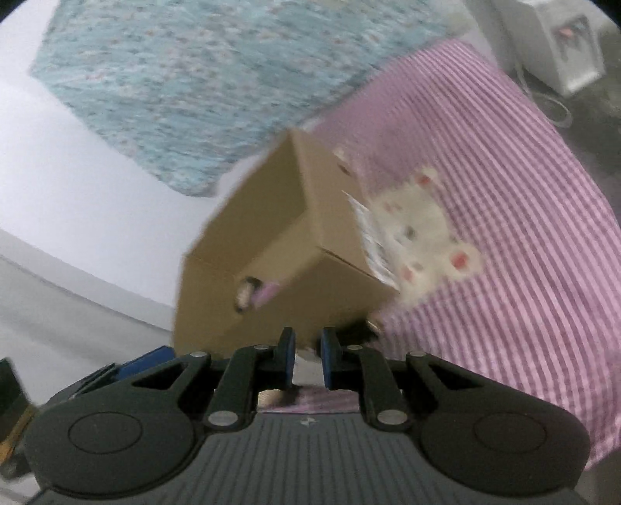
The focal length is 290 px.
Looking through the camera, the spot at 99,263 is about 73.4 cm away.
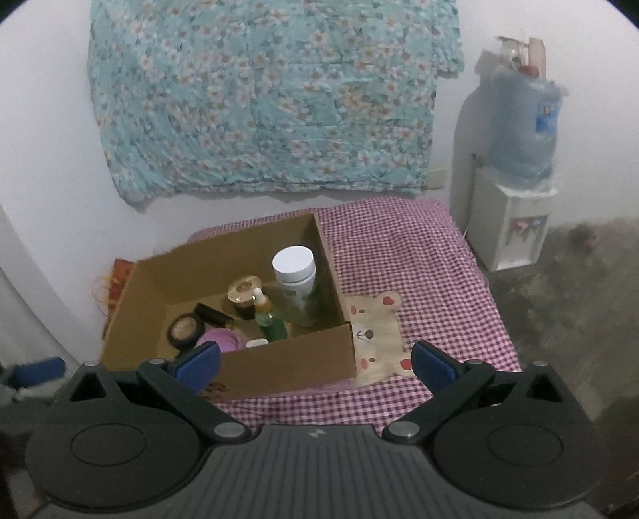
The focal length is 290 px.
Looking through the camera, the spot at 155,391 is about 6.4 cm away.
